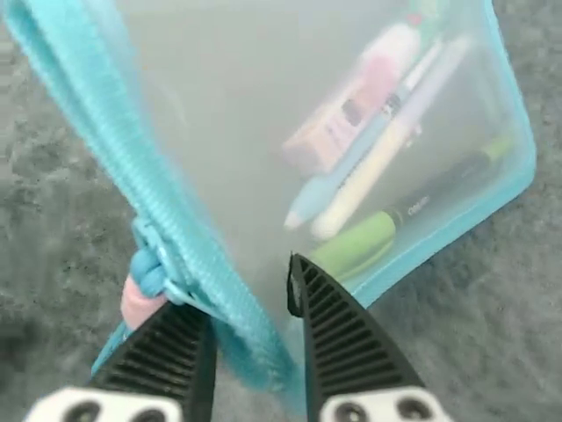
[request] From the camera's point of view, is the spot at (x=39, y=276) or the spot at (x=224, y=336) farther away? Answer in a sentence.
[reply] I think the spot at (x=39, y=276).
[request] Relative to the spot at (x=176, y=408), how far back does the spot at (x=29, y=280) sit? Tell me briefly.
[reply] Just about 4.3 inches.
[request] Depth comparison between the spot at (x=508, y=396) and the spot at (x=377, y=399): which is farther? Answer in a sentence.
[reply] It's the spot at (x=508, y=396).
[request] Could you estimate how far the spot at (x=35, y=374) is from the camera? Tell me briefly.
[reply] Depth: 7.1 inches.
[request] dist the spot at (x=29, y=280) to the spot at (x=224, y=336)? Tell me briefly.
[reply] 4.9 inches or so.
